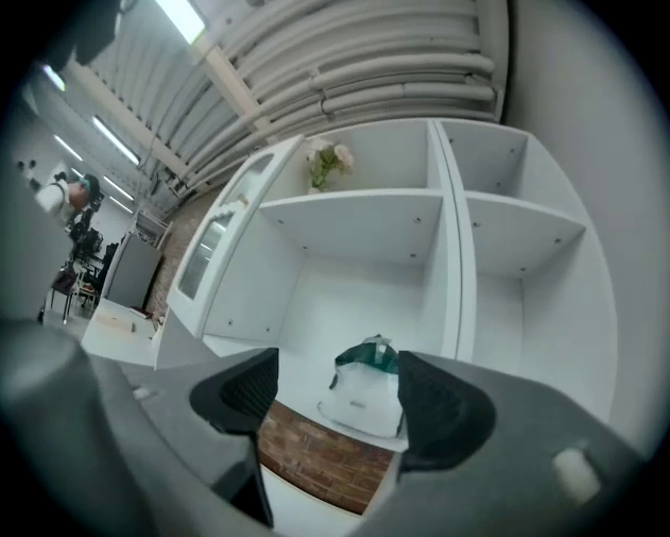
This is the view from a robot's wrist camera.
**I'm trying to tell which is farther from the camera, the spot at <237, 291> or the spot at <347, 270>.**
My answer is the spot at <347, 270>.

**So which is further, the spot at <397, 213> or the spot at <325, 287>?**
The spot at <325, 287> is the farther one.

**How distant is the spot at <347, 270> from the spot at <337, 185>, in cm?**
Somewhere around 30.0 cm.

